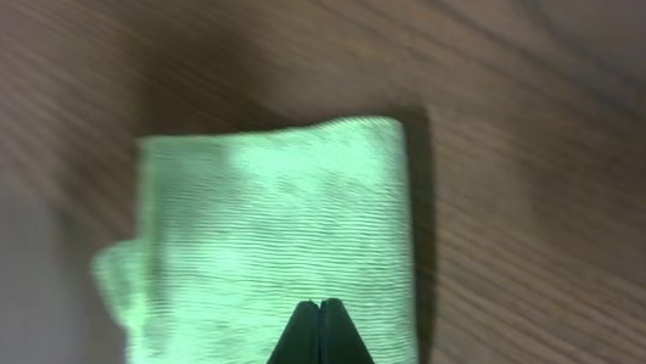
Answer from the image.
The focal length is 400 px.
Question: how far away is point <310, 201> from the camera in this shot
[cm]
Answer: 19.9 cm

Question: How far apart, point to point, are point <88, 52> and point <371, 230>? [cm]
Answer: 22.8 cm

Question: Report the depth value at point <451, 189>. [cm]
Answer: 20.5 cm

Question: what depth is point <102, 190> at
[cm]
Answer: 25.5 cm

